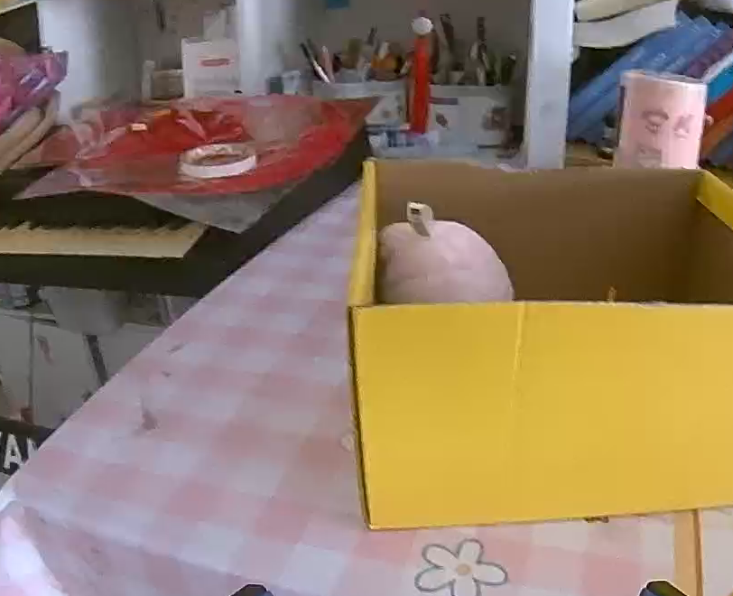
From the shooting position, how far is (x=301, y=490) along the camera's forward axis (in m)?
0.332

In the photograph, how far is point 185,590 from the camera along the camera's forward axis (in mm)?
300

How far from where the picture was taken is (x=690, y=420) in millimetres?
270

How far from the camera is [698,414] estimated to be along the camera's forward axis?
26.9 cm

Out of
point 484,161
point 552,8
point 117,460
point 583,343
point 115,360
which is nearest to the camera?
point 583,343

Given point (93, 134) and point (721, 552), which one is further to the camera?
point (93, 134)

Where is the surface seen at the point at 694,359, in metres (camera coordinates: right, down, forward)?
(0.135, 0.022, 0.256)

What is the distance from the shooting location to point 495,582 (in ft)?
0.889

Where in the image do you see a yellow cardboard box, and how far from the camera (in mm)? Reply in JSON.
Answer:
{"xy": [594, 414], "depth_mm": 270}

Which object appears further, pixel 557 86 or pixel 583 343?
pixel 557 86

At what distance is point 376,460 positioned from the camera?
0.928ft

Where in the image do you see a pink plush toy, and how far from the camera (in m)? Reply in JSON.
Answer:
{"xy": [445, 260], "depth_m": 0.371}

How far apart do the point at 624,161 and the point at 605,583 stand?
0.460 metres

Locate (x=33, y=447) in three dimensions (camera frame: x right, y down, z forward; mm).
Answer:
(-572, 224, 1027)

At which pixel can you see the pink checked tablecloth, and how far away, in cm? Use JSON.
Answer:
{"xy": [242, 386], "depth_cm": 42.3}

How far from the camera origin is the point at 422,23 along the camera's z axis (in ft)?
2.405

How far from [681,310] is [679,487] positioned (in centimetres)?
10.1

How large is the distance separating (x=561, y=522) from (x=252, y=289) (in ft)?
1.095

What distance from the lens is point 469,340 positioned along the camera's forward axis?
25.5cm

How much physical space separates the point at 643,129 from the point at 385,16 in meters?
0.579
